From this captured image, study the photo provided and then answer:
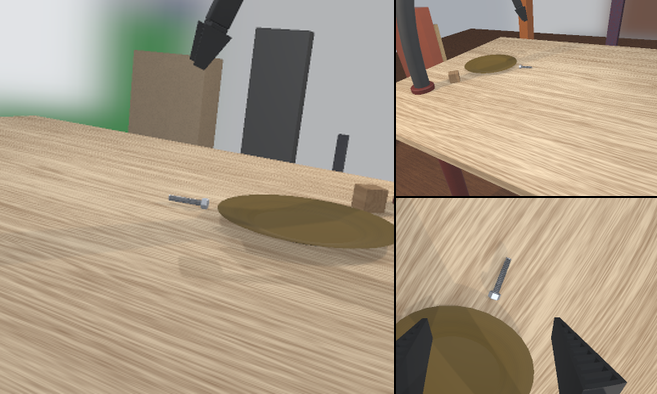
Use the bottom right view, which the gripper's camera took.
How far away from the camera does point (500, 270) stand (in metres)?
0.34

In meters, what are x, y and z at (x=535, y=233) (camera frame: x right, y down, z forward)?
(0.014, -0.093, 0.339)

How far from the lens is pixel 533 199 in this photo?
32.5 centimetres

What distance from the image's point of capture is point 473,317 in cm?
33.9

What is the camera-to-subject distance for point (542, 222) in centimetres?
33.7

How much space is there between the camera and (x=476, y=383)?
0.38 metres

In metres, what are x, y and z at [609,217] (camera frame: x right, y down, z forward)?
(0.140, -0.127, 0.357)

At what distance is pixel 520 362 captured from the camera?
1.235 feet

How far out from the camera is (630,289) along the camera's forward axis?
40.2 cm

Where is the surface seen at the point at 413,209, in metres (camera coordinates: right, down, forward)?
(-0.163, -0.122, 0.293)

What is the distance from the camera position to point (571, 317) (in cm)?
38.9

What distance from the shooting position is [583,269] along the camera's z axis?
0.37m
